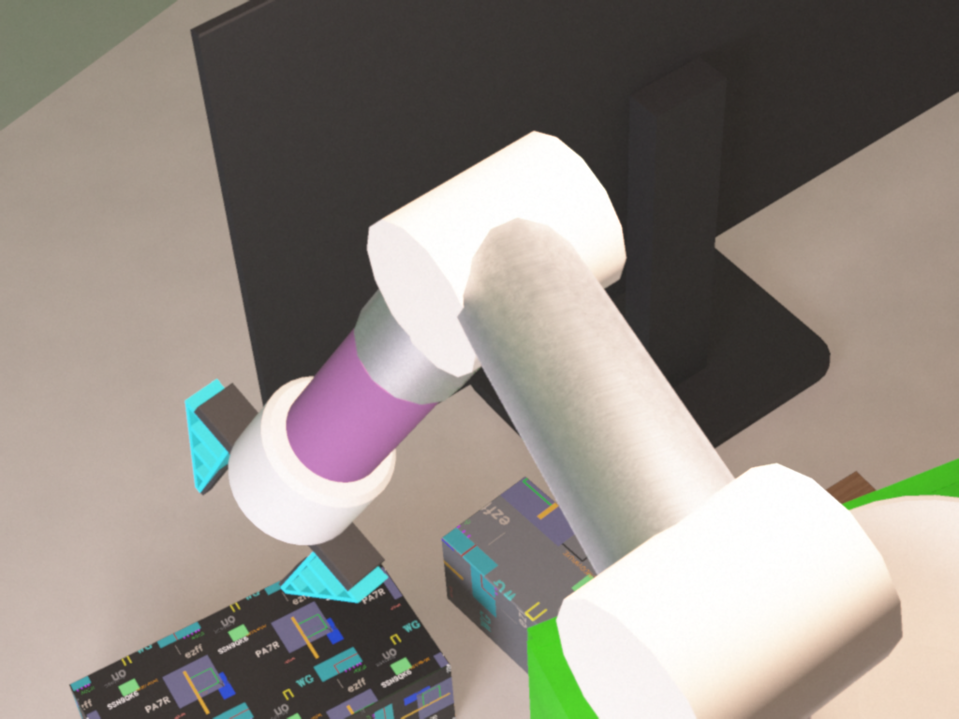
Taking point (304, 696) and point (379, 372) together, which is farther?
point (304, 696)

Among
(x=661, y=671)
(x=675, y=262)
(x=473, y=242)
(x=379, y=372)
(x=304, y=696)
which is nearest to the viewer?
(x=661, y=671)

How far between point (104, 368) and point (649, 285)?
0.41 meters

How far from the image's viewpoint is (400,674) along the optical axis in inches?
47.40

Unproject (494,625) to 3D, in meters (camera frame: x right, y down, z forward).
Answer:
(0.010, 0.168, 1.275)

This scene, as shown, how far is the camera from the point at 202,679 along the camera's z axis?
3.961ft

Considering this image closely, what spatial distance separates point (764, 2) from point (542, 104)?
17.4 cm

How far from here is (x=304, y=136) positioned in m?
1.06

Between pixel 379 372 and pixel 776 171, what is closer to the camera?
pixel 379 372

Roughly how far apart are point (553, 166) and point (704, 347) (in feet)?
2.40

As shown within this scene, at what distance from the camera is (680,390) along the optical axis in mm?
1410

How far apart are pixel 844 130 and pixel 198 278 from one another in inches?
19.21

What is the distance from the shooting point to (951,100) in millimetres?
1605

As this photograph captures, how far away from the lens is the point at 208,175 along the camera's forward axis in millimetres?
1584

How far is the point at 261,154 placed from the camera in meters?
1.05

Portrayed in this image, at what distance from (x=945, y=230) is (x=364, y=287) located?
0.54 meters

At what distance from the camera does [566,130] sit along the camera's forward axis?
3.925ft

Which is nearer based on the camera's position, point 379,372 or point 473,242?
point 473,242

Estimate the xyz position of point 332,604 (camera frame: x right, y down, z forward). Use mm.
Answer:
(-90, 150, 1238)

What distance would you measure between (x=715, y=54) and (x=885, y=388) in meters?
0.30

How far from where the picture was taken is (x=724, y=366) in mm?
1423

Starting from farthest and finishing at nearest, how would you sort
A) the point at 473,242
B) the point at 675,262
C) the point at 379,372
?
the point at 675,262, the point at 379,372, the point at 473,242

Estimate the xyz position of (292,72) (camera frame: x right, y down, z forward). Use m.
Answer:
(-0.095, -0.146, 1.023)
